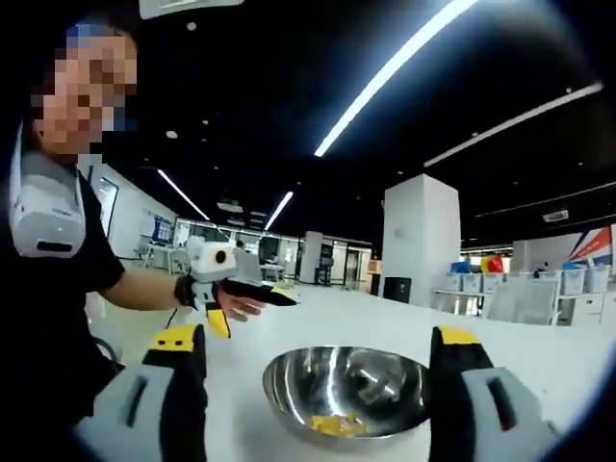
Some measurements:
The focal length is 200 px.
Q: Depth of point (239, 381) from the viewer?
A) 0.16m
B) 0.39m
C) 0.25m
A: C
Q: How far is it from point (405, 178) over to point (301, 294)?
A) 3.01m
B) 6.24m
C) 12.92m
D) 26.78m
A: A
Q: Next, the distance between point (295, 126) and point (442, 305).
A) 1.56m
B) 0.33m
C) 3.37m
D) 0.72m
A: C
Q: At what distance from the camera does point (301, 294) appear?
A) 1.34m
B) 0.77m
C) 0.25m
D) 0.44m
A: A
